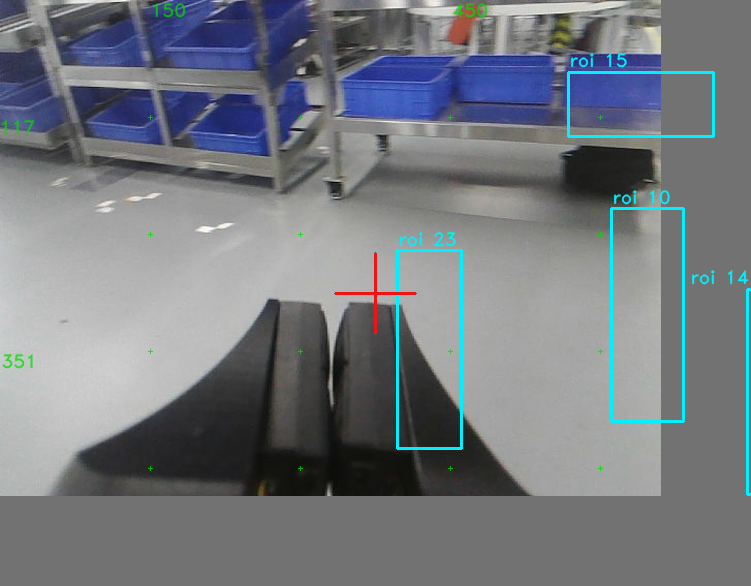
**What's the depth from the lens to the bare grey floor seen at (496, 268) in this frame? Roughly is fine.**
Around 6 feet.

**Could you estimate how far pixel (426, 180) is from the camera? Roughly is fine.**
Around 8 feet.

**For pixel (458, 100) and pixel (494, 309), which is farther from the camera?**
Pixel (458, 100).

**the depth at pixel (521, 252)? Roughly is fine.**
Around 6 feet.

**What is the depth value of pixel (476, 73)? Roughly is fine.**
Around 7 feet.

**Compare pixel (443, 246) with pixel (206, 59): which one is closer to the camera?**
Pixel (443, 246).

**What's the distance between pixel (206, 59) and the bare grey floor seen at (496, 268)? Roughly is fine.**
Around 5 feet.

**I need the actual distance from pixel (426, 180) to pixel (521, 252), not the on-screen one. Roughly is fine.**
Around 2 feet.

